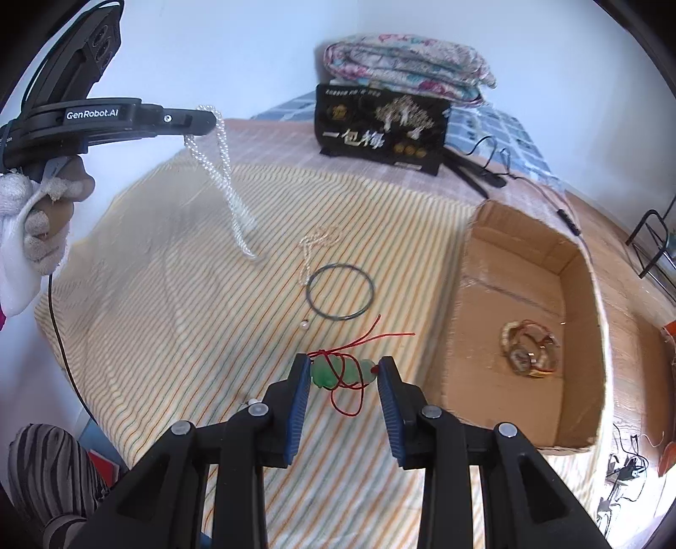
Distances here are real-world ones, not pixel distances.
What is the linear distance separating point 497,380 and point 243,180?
46.5 centimetres

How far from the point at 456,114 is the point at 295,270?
0.965 m

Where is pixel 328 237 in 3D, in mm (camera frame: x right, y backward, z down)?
(-14, -314, -69)

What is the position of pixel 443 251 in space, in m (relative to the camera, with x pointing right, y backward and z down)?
(0.128, -0.302, -0.053)

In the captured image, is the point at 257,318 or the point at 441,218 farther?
the point at 441,218

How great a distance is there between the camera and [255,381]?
0.710 feet

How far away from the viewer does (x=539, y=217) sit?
36.4 cm

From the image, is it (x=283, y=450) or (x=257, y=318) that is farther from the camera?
(x=257, y=318)

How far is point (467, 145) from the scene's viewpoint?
1.840 ft

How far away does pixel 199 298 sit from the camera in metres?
0.265

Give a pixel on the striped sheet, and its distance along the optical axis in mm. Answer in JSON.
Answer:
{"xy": [169, 321], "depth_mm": 248}

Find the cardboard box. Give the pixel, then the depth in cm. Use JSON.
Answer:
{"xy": [532, 313], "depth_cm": 24.2}

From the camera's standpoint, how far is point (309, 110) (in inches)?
27.77

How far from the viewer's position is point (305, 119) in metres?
0.620

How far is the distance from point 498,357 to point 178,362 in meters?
0.318

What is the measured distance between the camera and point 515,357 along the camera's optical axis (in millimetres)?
204

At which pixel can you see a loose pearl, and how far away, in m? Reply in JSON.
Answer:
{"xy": [303, 324], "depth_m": 0.247}

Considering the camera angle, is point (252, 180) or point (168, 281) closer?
point (168, 281)

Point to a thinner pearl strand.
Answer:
(306, 243)

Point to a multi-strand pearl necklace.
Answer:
(224,178)

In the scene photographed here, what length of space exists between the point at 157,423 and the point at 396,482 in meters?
0.225

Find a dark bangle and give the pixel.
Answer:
(340,292)

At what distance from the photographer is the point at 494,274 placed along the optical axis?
0.895ft
